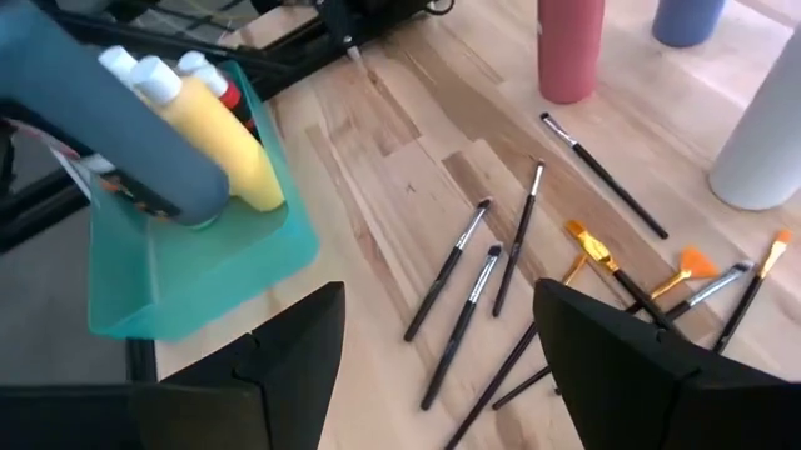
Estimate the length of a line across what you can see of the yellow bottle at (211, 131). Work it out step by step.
Physical size ≈ 16.2 cm
Edge pixels: (145, 58), (278, 205)
Size in pixels = √((278 − 145)² + (205 − 58)²) = 198 px
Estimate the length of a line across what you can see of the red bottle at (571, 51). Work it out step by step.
Physical size ≈ 4.8 cm
Edge pixels: (538, 51), (598, 51)
Size in pixels = 598 − 538 = 60 px
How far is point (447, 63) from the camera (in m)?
0.44
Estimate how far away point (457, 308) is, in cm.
31.0
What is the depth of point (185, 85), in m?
0.30
